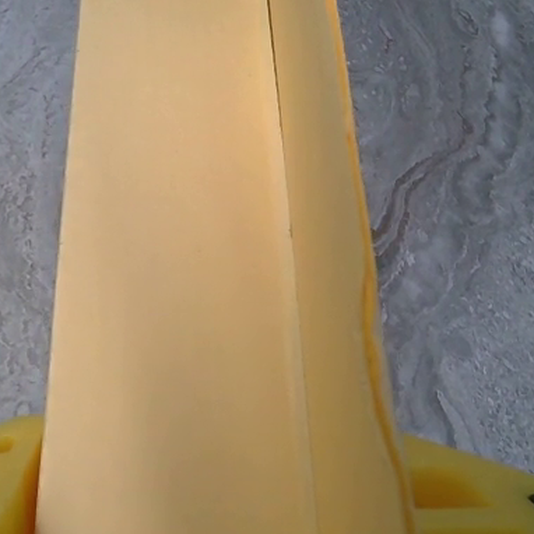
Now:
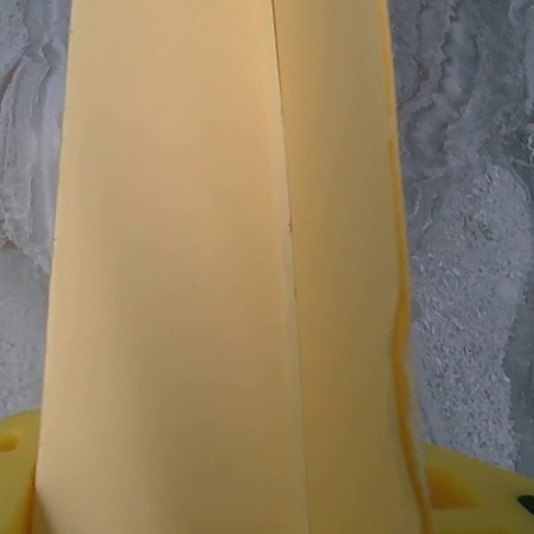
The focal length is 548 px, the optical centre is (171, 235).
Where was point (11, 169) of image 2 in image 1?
hidden
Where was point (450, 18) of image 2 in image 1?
[493, 79]
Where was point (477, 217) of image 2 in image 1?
[525, 264]
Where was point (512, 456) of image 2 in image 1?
out of view
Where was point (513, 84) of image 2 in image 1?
out of view
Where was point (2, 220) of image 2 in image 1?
hidden
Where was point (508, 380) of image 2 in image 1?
out of view
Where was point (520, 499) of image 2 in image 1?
on the gripper
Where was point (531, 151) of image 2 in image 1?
out of view
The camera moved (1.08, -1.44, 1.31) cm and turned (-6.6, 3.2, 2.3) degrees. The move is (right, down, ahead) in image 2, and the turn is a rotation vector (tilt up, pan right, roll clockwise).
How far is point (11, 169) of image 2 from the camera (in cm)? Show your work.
Same point in image 1: hidden, so can't triangulate
Depth: about 19.2 cm
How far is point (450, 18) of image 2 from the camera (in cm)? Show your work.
Same point in image 1: (493, 79)
Lens distortion: small
With the camera's turn undone = (493, 79) rotated by (6.6, -3.2, -2.3) degrees = (458, 2)
Parallax in y = 2 - 18 = -16 px
Pixels from centre = 2 - 235 = -233 px
Depth = (focal length * move down - pixels from centre * move ahead) / parallax = (548 * (-1.44) - (-233) * 1.31) / (-16) = (-789.12 - (-305.23)) / (-16) = -483.89 / (-16) = 30.2 cm
